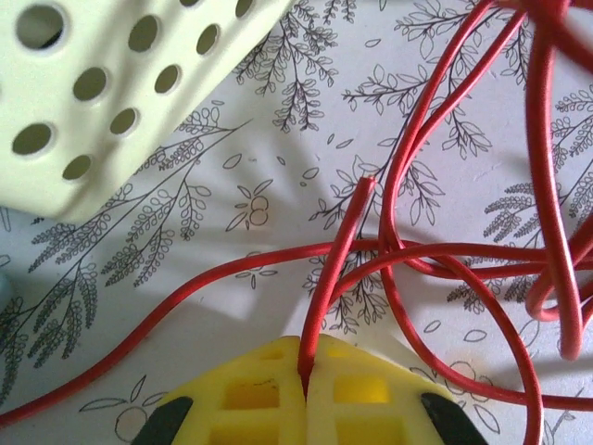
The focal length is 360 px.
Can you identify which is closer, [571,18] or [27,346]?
[27,346]

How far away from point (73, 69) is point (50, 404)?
83 millimetres

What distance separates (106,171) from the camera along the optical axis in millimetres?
91

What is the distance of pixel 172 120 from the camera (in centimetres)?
10.1

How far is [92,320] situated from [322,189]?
74mm

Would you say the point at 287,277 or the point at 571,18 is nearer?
the point at 287,277

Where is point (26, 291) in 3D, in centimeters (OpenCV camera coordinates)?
(-7.5, 1.9, 9.8)

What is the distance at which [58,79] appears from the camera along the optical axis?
6.1 cm

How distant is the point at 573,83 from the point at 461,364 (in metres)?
0.10

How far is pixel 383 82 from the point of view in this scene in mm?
115

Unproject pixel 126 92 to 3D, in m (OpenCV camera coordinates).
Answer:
(-0.038, -0.028, 0.078)

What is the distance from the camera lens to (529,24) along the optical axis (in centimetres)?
12.1

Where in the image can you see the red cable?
(347, 232)

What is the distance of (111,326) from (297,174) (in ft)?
0.22

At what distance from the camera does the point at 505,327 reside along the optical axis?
9.5 centimetres

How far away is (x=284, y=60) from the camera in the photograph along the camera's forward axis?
0.12 meters

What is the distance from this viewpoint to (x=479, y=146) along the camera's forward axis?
111 mm

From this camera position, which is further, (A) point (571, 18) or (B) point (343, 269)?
(A) point (571, 18)
